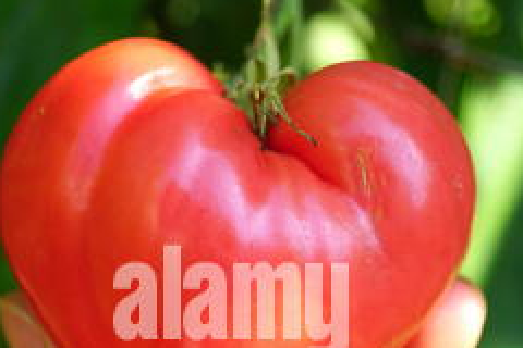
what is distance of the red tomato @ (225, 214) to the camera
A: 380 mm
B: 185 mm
A

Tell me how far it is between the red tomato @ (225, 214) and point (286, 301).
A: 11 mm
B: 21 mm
B

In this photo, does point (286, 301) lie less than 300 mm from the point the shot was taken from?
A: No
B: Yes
A

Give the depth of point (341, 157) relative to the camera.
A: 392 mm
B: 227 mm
A

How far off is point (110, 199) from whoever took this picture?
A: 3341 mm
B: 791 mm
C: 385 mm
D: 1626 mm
C

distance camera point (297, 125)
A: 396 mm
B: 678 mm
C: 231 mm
A

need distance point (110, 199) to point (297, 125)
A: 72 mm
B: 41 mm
B

